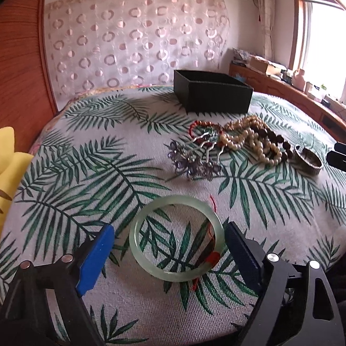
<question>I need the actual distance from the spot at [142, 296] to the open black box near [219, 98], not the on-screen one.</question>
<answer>Around 29.6 cm.</answer>
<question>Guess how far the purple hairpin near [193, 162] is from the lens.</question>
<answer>Around 16.1 cm.</answer>
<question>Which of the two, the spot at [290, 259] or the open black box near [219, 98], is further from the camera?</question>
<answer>The open black box near [219, 98].</answer>
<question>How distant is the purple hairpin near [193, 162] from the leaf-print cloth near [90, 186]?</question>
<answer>Around 10.8 cm.</answer>
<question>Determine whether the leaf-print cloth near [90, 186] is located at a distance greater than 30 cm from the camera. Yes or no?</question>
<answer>No.</answer>
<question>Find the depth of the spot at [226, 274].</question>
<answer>Around 9.7 cm.</answer>
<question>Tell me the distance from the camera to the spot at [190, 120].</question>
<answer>Around 25.3 cm.</answer>
